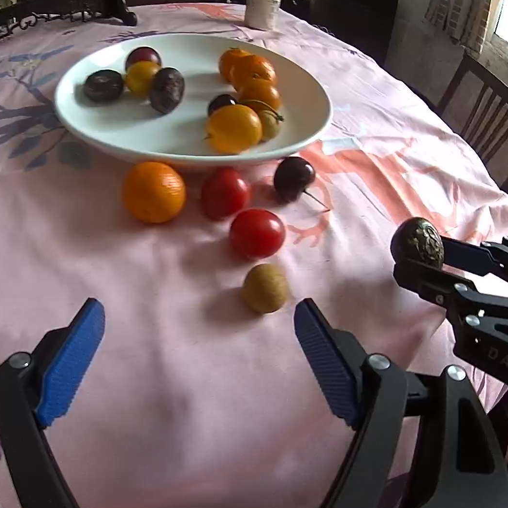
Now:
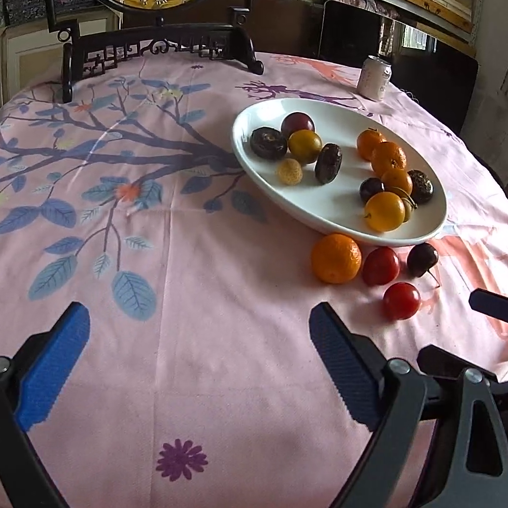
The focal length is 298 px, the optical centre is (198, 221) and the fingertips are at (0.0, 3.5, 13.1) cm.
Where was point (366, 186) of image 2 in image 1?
[214, 106]
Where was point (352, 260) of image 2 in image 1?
[163, 189]
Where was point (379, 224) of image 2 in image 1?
[226, 145]
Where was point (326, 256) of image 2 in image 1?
[133, 189]
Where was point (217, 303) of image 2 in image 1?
[23, 264]
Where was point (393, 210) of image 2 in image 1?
[240, 124]
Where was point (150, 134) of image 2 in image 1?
[0, 108]
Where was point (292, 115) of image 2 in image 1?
[134, 52]
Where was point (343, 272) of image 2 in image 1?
[158, 206]
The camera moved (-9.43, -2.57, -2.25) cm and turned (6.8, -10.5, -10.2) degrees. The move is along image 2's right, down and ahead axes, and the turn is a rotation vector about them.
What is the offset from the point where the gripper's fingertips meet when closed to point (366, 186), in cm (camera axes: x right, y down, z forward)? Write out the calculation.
Same point in image 1: (214, 106)
Lens distortion: too large to triangulate
Depth ≈ 25.1 cm
Right of the camera ≈ 16.1 cm
Down from the camera ≈ -3.4 cm
From the fingertips = (right, down, depth) - fingertips = (16.1, -3.4, 25.1) - (0.0, 3.5, 13.1) = (16.1, -6.9, 12.0) cm
Would the fingertips close on that exact spot? no
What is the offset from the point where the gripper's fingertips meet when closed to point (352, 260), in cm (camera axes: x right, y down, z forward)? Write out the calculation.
Same point in image 1: (163, 189)
Lens distortion: too large to triangulate
Depth ≈ 18.8 cm
Right of the camera ≈ 10.8 cm
Down from the camera ≈ 2.7 cm
From the fingertips = (right, down, depth) - fingertips = (10.8, 2.7, 18.8) - (0.0, 3.5, 13.1) = (10.8, -0.8, 5.7) cm
Would the fingertips close on that exact spot? no
